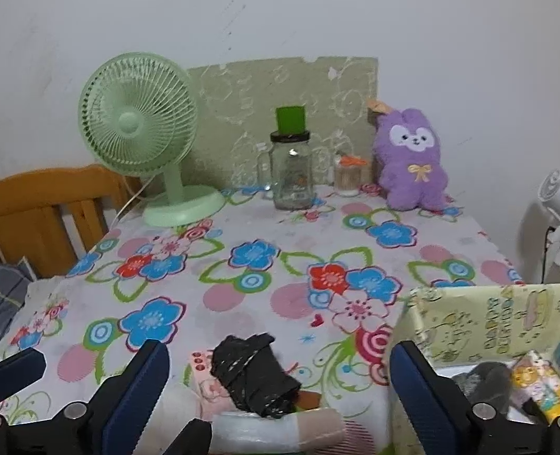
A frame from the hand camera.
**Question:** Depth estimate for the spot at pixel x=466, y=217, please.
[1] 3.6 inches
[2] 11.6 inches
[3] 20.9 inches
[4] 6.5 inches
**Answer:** 3

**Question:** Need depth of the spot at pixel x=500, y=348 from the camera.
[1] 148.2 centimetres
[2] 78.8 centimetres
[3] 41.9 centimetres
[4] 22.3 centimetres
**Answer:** 4

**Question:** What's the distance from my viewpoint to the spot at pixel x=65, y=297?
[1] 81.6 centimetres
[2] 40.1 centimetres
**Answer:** 2

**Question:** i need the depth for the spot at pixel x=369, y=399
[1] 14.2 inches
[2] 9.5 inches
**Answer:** 2

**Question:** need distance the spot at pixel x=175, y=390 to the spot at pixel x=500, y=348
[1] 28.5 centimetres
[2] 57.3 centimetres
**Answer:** 1

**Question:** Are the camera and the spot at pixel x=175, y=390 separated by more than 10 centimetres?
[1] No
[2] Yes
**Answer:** 2

